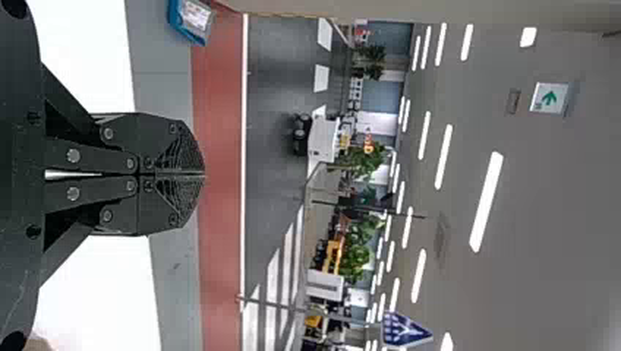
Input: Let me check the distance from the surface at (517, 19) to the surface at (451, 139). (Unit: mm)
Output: Close to 3950 mm.
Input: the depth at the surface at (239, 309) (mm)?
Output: It's 3564 mm away.
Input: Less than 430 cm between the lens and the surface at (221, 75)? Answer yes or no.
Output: yes
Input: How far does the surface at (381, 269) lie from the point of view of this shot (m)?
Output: Estimated at 13.142 m.
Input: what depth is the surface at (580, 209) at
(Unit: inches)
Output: About 87.5 in from the camera.
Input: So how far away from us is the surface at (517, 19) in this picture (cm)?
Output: Depth: 201.9 cm.
